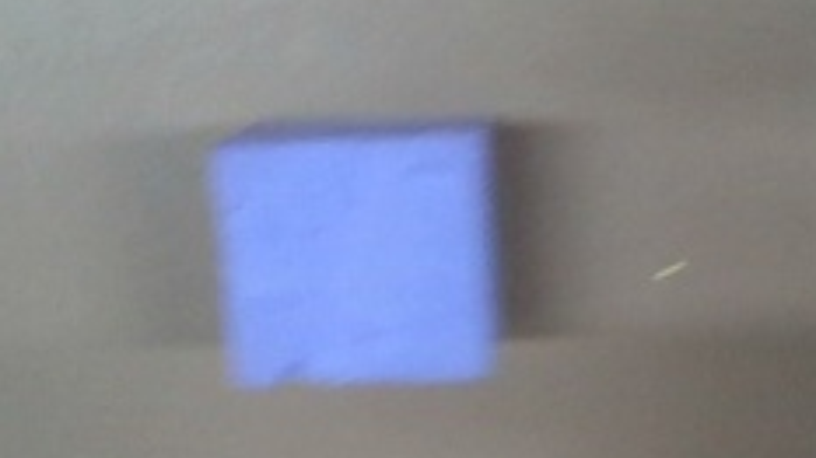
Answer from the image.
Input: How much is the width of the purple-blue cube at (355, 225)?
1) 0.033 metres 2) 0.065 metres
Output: 2
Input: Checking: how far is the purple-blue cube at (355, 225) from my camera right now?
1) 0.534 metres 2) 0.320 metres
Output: 2
